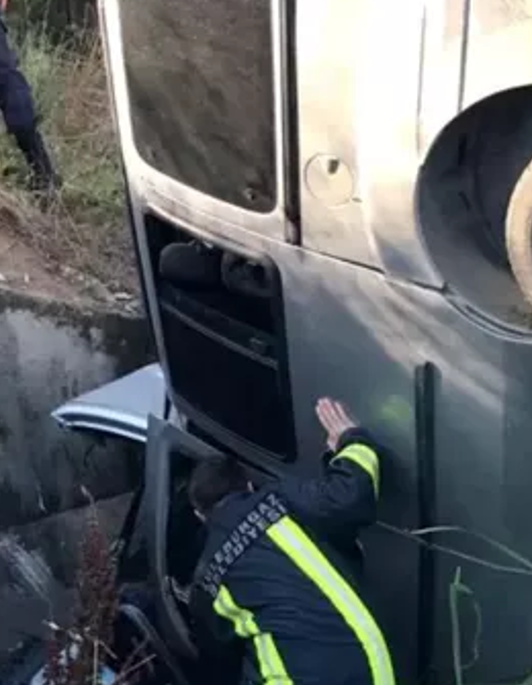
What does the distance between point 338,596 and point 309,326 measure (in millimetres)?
665

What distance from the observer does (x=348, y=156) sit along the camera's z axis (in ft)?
11.9

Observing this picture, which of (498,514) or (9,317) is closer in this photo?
(498,514)

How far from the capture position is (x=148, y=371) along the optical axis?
519 centimetres

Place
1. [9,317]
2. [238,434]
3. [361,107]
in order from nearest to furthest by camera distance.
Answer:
[361,107] < [238,434] < [9,317]

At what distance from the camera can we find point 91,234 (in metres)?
6.34

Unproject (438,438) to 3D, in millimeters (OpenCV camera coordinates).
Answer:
(411, 231, 3805)

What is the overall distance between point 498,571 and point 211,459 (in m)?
0.96

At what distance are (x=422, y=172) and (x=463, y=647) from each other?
4.07ft

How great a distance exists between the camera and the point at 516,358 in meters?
3.60

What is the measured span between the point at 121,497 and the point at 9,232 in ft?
3.65

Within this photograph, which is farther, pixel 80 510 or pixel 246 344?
pixel 80 510

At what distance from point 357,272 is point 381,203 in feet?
0.70

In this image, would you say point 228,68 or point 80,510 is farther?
point 80,510

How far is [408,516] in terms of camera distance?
154 inches

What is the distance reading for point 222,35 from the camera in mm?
3776

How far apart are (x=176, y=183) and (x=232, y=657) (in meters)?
1.26

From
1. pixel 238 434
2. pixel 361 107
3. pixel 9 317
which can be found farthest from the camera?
pixel 9 317

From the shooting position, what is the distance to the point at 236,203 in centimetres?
392

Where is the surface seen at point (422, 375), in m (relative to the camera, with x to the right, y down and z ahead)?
(0.37, 0.08, 3.76)

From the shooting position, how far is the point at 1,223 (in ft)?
19.9

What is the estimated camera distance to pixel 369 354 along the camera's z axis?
3.83 m

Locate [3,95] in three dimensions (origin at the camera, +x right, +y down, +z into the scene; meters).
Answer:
(-1.02, -0.95, 6.15)
